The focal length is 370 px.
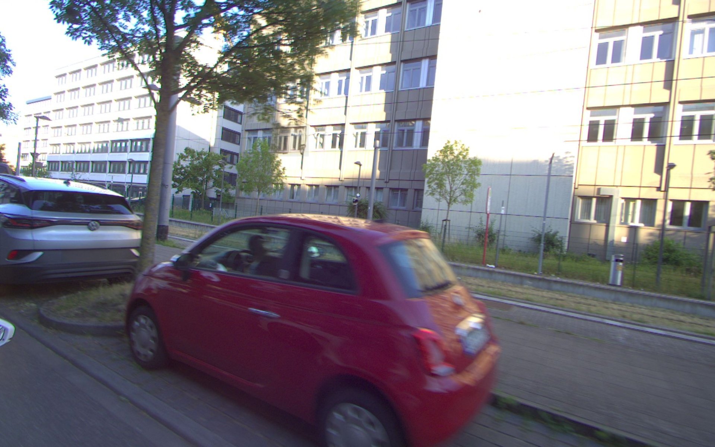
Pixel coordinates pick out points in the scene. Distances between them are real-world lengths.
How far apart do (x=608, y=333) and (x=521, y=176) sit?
17628mm

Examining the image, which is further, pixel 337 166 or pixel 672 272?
pixel 337 166

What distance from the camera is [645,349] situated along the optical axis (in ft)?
17.2

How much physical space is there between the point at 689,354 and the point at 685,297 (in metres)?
10.2

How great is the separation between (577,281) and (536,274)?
4.91 feet

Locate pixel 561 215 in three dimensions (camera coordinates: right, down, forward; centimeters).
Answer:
(1144, -98, 2075)

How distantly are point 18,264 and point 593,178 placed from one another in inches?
1021

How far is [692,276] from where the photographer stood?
16.8 m

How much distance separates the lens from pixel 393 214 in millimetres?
29374

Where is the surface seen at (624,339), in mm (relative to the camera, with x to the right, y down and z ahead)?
(4096, 1575, 5666)

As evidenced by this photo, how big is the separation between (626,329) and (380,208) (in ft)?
65.1

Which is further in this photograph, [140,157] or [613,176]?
[140,157]

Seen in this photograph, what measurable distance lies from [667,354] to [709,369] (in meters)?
0.47

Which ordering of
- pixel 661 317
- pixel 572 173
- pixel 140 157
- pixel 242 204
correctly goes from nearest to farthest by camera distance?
pixel 661 317 → pixel 572 173 → pixel 242 204 → pixel 140 157

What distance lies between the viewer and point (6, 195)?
15.9ft

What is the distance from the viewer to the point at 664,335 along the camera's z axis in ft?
20.2

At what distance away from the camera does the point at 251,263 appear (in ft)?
9.35

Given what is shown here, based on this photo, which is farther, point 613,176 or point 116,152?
point 116,152

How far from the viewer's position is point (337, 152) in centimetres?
3262

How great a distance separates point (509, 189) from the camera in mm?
22255

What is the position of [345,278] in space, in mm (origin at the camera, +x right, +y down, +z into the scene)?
(-116, 371, 3150)

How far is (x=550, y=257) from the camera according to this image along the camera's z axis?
55.7 ft

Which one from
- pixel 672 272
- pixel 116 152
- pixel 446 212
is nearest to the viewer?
pixel 672 272
